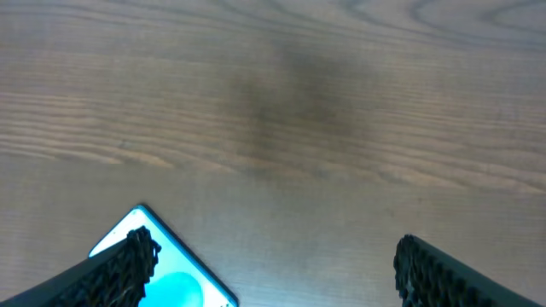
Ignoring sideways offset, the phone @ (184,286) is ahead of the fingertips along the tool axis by 4.9 inches.
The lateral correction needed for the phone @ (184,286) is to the left.
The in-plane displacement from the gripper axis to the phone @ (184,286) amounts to 3.6 inches left and 6.9 inches down.
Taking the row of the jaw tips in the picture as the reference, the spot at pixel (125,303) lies below it.
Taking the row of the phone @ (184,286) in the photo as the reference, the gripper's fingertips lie above it.
